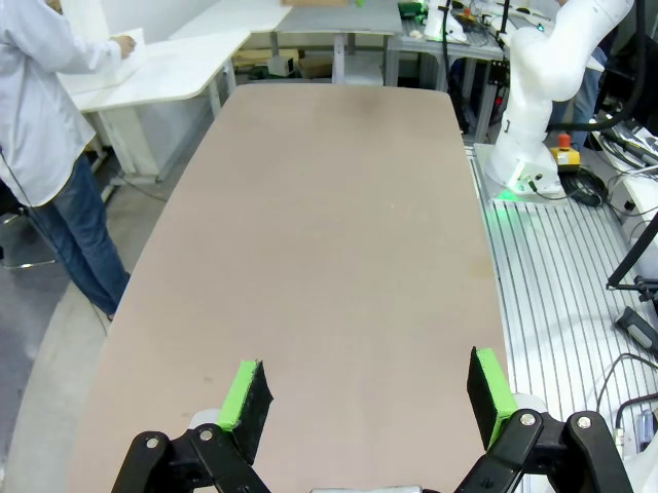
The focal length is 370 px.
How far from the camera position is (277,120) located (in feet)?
2.82

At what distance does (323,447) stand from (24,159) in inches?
38.05

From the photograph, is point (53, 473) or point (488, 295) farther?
point (53, 473)

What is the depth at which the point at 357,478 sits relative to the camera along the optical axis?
1.278 feet

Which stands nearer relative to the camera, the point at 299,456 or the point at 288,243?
the point at 299,456

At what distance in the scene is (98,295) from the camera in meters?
1.35

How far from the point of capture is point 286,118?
0.86 m

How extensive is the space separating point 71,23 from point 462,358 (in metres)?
2.28

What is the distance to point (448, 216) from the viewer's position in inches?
25.75

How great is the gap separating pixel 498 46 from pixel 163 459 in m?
2.29

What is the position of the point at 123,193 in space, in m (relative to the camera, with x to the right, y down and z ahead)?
(-1.316, -0.379, 2.111)

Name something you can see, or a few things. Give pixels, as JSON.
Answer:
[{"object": "basket", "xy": [125, 65]}]

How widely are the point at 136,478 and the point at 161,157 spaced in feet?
7.85

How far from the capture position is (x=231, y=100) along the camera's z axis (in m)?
0.94

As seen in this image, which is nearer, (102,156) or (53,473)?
(53,473)

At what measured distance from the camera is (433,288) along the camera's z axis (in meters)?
0.56

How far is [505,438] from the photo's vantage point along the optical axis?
7.8 centimetres

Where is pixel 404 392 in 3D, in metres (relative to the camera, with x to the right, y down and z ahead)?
(0.097, 0.182, 0.457)
